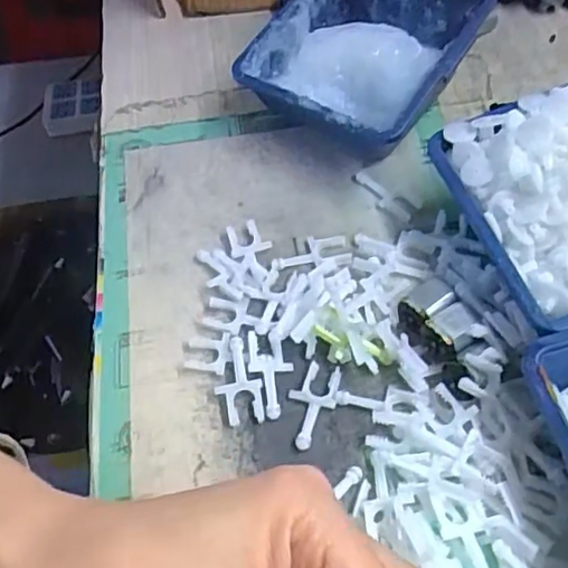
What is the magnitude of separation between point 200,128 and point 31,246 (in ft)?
1.343

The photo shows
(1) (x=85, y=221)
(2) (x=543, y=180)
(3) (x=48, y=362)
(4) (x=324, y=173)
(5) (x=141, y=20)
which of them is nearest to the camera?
(2) (x=543, y=180)

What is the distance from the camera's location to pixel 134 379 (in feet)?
1.066

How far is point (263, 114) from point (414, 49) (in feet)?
0.328

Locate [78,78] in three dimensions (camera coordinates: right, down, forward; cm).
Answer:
(-30.5, -30.5, 99.8)

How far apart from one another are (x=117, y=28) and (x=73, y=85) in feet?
1.857

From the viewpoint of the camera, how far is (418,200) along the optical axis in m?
0.385

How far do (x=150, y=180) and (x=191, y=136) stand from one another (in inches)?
1.72

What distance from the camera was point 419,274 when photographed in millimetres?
343

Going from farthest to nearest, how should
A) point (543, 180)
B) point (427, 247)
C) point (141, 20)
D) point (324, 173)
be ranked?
point (141, 20)
point (324, 173)
point (427, 247)
point (543, 180)

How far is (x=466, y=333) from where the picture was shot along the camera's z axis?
11.98 inches

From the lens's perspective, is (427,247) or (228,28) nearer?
(427,247)

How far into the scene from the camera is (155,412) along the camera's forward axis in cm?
31.7

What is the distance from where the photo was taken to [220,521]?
0.560 ft

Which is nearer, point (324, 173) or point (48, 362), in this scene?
point (324, 173)

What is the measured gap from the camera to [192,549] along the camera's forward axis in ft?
0.540

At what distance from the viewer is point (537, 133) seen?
0.309 meters

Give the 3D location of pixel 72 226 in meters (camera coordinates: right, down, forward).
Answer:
(-0.244, -0.066, 0.778)

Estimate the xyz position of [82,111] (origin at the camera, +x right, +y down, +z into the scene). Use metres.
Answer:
(-0.301, -0.257, 1.001)

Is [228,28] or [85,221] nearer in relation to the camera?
[228,28]

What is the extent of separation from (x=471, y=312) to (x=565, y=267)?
4.6cm

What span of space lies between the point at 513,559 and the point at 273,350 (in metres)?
0.134

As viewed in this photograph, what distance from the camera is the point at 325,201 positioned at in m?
0.380
